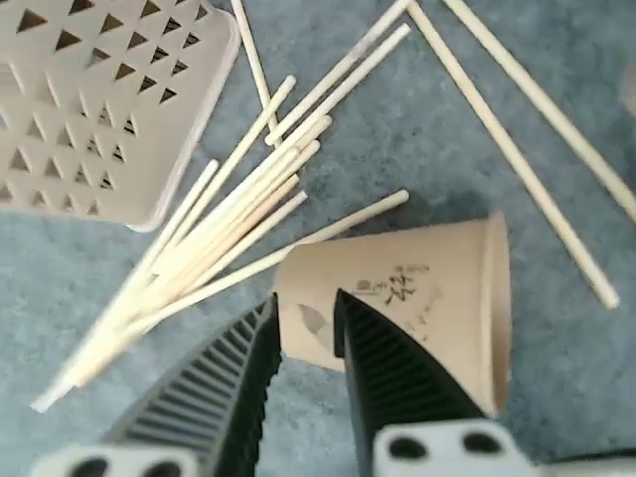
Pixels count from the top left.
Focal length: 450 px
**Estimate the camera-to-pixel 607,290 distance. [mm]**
193

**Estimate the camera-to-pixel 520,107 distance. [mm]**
201

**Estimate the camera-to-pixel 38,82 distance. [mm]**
184

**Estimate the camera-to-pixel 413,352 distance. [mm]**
101

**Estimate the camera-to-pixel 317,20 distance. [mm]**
221

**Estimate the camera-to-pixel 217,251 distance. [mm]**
241

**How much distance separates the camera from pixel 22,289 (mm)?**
326

